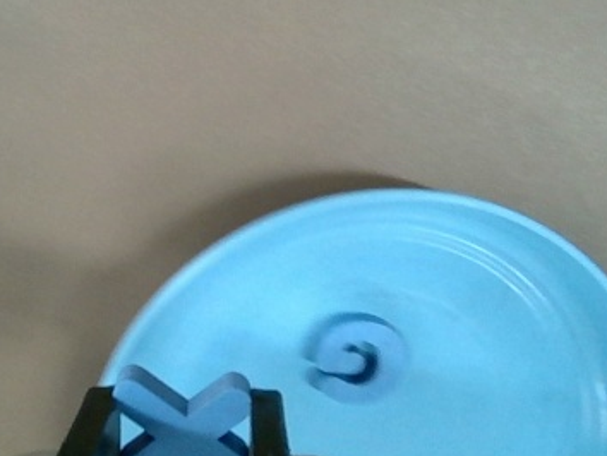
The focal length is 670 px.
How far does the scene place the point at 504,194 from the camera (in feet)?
0.793

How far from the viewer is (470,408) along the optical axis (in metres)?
0.255

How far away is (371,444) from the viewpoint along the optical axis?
0.254m

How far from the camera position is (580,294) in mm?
233

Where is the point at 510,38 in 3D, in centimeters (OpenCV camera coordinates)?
(6.8, -6.3, 22.7)

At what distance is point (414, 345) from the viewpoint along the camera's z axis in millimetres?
245

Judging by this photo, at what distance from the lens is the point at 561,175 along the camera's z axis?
0.243 m

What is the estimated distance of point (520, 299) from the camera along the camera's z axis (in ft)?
0.795

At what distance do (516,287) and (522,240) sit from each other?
0.075ft

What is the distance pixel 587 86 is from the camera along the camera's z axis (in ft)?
0.775

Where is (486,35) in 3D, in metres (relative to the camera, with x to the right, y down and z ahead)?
(0.060, -0.064, 0.226)

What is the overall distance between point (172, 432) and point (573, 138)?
17.0 centimetres

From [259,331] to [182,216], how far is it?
48 mm

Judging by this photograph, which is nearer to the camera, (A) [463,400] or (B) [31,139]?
(B) [31,139]

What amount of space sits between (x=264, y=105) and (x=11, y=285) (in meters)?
0.107

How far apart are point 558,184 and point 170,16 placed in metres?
0.146

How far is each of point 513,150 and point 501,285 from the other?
0.154 feet

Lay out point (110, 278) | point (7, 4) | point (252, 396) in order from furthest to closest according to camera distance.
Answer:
point (110, 278) → point (7, 4) → point (252, 396)

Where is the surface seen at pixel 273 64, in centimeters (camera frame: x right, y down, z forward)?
(-1.0, -5.4, 21.6)

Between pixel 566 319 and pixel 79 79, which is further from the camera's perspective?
pixel 566 319

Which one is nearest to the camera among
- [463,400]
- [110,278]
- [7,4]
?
[7,4]

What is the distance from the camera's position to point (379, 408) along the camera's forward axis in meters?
0.250
